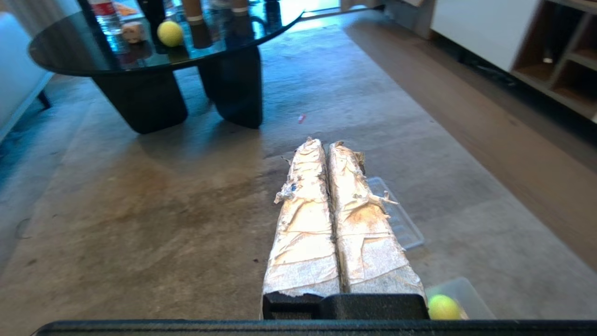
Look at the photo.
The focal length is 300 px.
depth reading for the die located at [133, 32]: 891 mm.
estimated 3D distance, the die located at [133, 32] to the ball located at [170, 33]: 157 mm.
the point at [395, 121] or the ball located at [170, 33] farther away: The point at [395, 121].
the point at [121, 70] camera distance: 783 mm.
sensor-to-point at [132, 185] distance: 1105 mm.
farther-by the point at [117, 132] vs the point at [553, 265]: 577 mm.
